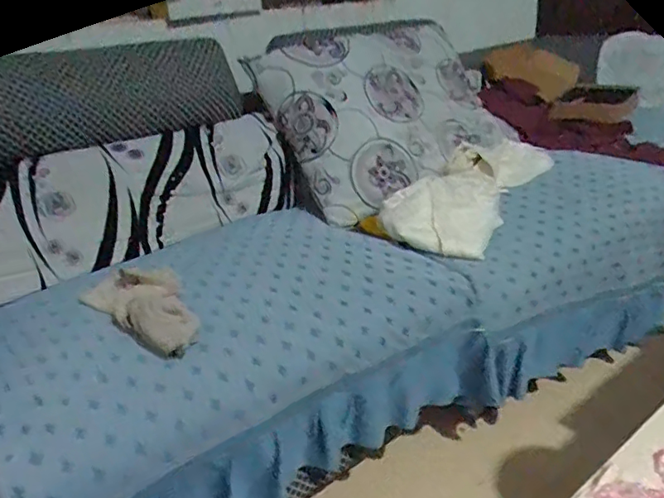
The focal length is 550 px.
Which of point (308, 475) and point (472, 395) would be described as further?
point (472, 395)

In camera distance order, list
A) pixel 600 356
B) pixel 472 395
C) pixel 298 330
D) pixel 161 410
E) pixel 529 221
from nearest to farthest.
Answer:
pixel 161 410 → pixel 298 330 → pixel 472 395 → pixel 529 221 → pixel 600 356

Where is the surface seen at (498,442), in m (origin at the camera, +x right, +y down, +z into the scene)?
(0.396, 0.459, 1.296)

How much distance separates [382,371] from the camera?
1060mm

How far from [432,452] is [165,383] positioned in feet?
2.230

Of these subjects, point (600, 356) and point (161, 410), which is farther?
point (600, 356)

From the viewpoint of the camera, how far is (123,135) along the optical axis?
50.85 inches

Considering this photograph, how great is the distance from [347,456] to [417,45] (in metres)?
1.195

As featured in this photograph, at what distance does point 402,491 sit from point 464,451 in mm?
188

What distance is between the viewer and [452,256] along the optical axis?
1.247 meters

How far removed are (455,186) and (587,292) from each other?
40.7 centimetres

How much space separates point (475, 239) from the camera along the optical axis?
50.08 inches

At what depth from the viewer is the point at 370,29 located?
5.025ft

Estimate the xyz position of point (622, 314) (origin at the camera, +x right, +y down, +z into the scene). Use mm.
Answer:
(793, 180, 1490)

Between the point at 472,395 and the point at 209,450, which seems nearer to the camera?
the point at 209,450

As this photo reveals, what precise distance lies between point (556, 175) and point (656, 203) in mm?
292

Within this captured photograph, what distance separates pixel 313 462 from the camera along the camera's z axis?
1024mm

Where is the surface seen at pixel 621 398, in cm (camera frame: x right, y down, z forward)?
(71.6, 37.0, 134.9)

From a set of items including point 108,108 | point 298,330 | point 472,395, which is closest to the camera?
point 298,330

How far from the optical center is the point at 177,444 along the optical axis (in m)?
0.849

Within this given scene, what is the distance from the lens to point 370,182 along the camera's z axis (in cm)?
142.3

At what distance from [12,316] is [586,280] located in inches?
49.90

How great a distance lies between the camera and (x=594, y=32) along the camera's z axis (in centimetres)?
220.7
